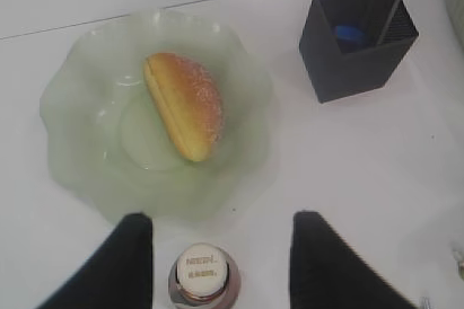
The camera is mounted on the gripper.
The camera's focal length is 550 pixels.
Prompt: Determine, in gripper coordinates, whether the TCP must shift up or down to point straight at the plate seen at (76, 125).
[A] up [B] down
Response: B

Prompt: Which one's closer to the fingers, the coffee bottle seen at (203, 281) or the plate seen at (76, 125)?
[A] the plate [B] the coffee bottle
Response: B

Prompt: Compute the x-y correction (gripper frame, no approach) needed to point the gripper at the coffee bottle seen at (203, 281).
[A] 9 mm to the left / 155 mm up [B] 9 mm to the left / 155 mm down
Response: B

